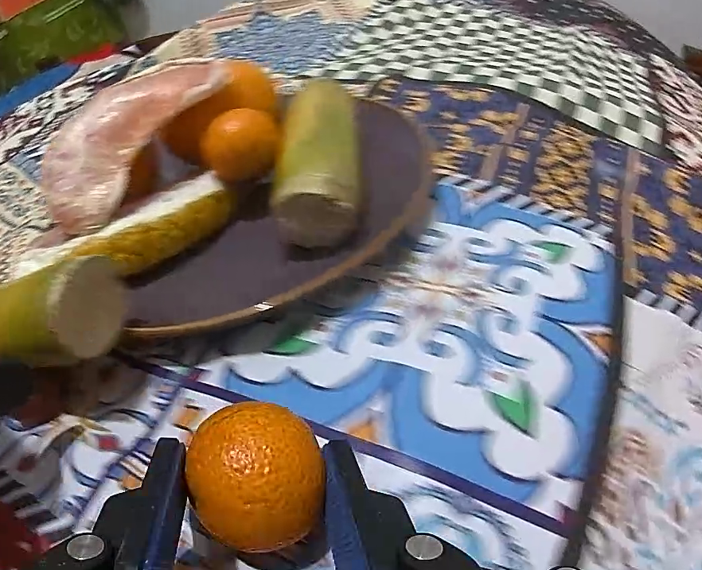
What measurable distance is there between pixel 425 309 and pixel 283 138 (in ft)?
0.320

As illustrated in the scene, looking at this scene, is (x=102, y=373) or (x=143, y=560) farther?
(x=102, y=373)

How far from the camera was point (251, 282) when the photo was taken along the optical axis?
18.5cm

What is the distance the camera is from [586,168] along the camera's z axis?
8.91 inches

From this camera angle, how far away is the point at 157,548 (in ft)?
0.234

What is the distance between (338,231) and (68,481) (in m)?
0.129

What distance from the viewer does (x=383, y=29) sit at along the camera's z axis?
1.330 feet

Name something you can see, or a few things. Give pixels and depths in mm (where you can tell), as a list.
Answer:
- round table (701,287)
- loose mandarin (255,486): 95 mm

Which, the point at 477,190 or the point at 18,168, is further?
the point at 18,168

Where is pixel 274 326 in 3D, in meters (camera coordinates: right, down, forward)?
(-0.027, 0.014, 0.172)

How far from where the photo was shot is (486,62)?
0.331m

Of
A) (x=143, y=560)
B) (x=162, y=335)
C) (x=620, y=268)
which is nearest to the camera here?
(x=143, y=560)

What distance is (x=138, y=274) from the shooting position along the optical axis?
20.0 centimetres

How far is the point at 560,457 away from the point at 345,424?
6.6cm

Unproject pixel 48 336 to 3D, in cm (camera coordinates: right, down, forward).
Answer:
(-8.8, 1.4, 12.5)

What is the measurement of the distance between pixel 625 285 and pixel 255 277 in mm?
149

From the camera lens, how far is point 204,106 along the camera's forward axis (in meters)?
0.206

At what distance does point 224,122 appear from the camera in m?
0.202
